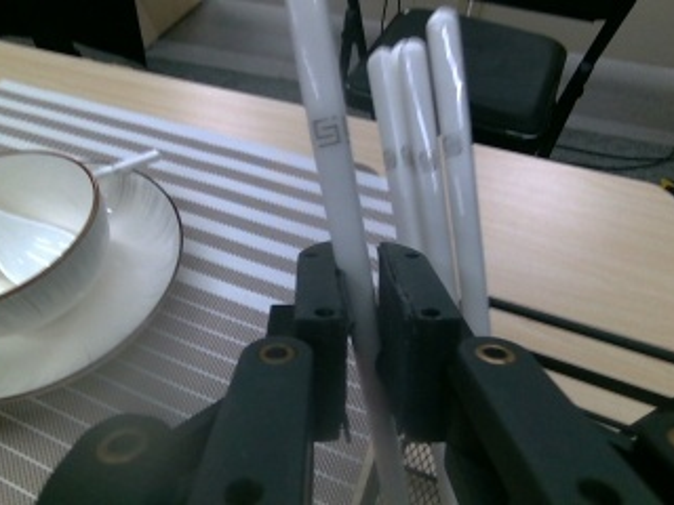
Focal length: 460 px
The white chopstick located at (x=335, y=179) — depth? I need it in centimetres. About 9.1 cm
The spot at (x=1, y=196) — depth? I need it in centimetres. About 27.1 cm
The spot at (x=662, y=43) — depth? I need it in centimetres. About 125.4 cm
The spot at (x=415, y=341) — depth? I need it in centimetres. About 7.6 cm
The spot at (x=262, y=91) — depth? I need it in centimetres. About 158.8 cm
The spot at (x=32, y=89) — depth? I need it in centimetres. About 44.0 cm
